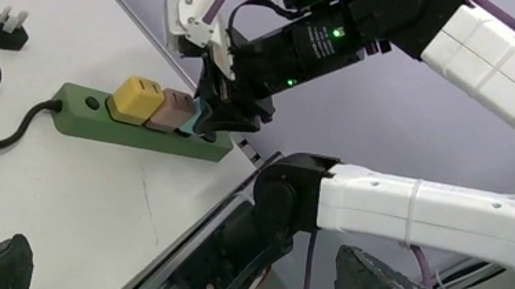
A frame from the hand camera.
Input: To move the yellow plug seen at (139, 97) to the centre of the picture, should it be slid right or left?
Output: right
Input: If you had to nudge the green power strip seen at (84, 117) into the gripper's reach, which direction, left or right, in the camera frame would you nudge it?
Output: right
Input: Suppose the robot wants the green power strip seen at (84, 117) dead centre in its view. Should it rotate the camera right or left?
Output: left
